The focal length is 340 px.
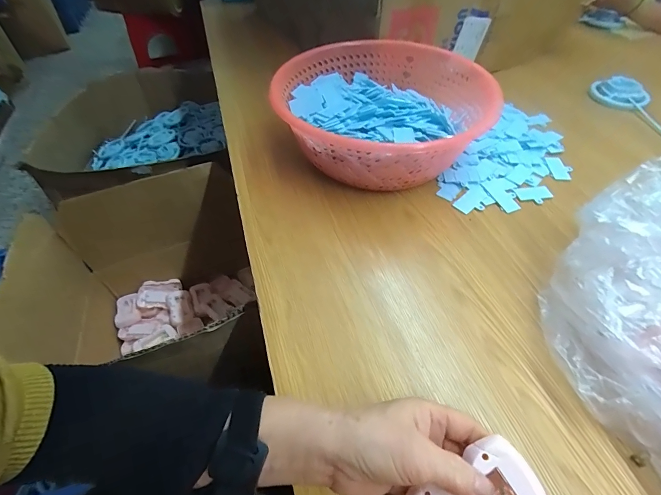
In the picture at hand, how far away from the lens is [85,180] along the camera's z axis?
0.980 meters

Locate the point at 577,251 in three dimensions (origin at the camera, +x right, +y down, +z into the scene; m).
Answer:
(0.266, 0.004, 0.371)

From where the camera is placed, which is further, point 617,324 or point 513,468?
point 617,324

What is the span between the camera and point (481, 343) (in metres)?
0.363

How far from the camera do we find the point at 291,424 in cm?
23.7

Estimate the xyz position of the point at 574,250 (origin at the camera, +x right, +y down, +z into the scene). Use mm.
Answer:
(266, 3, 374)

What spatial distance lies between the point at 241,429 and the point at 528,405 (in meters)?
0.263

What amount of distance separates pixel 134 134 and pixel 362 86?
1.105 m

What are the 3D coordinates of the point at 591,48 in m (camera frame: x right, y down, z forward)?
(0.804, -0.614, 1.061)

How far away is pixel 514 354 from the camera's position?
1.163 ft

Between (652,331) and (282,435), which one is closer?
(282,435)

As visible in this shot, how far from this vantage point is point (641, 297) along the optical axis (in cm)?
30.5

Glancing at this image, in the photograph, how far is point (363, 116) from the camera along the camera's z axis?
500 millimetres

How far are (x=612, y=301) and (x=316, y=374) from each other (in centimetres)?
28.2

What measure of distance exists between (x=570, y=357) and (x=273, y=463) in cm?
27.9

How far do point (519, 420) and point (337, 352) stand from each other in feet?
0.585

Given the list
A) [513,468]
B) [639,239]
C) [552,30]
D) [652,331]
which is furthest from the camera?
[552,30]

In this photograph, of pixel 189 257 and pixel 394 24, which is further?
pixel 189 257

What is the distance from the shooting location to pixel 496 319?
38.1cm

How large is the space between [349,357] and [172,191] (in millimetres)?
562

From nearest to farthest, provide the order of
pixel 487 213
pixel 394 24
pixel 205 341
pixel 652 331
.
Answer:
pixel 652 331
pixel 205 341
pixel 487 213
pixel 394 24

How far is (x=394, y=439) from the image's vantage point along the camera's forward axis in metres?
0.222

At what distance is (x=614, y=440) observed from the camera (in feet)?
1.005
